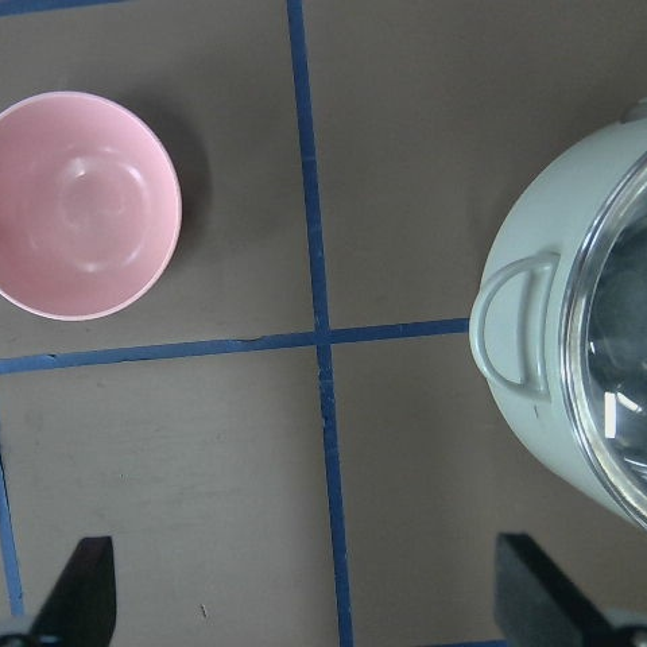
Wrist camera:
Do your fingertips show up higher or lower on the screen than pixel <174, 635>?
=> Higher
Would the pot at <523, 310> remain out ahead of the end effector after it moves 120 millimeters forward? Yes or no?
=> Yes
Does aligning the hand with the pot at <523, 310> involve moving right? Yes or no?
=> Yes
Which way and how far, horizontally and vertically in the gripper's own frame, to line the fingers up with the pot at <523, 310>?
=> Right 129 millimeters and up 48 millimeters
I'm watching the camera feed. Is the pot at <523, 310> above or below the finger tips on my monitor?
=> Above
